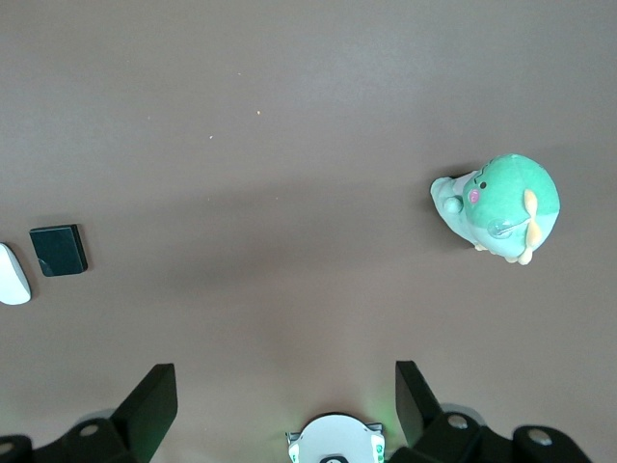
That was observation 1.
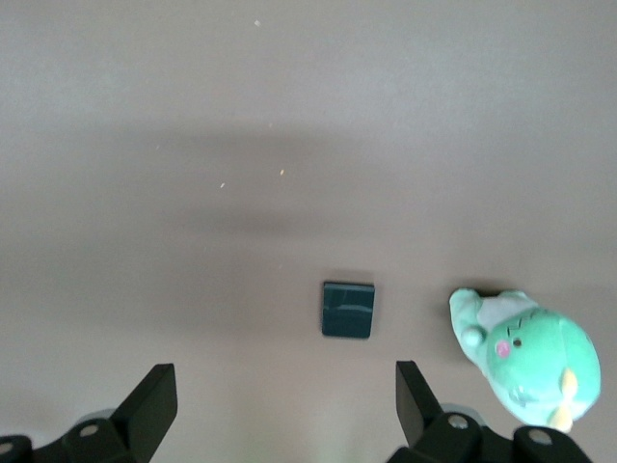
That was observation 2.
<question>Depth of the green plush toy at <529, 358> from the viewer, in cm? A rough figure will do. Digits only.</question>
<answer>36</answer>
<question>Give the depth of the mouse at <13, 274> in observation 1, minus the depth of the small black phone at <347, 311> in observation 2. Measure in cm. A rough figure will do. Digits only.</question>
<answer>10</answer>
